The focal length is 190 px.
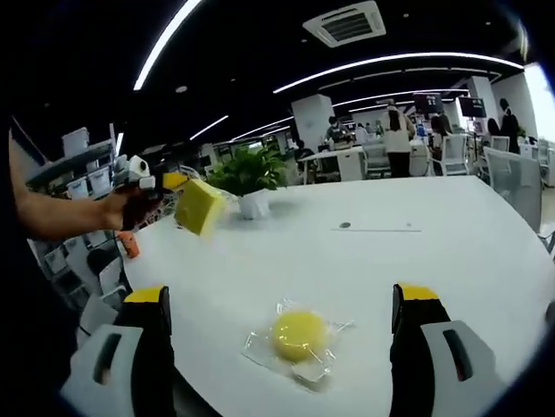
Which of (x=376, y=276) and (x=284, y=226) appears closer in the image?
(x=376, y=276)

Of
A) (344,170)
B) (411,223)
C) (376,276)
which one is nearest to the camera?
(376,276)

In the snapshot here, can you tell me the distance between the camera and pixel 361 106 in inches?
203.81

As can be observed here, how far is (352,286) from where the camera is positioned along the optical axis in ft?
1.111

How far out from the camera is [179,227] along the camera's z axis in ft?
3.671

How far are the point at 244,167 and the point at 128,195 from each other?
54.7 cm

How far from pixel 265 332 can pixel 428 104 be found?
3.416m

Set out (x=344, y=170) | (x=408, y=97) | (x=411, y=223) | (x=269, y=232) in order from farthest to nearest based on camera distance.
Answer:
(x=408, y=97) → (x=344, y=170) → (x=269, y=232) → (x=411, y=223)

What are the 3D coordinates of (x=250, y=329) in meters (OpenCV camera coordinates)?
(-0.052, 0.228, 0.297)

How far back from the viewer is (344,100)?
16.921ft

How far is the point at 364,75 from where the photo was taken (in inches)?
138.54

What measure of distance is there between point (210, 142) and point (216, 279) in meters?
6.108

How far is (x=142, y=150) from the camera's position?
436.8cm

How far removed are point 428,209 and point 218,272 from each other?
2.374 ft

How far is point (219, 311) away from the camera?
1.180ft

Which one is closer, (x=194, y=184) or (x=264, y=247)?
(x=194, y=184)

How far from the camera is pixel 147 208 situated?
1.057 ft

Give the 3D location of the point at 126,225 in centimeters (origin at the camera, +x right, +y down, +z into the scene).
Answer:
(-31.5, 3.7, 29.7)

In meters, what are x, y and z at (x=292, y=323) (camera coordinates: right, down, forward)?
(0.022, 0.177, 0.250)

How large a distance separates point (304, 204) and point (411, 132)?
88.48 inches

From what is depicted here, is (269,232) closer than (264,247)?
No

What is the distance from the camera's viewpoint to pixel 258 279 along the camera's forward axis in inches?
17.56

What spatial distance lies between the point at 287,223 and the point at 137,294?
26.58 inches
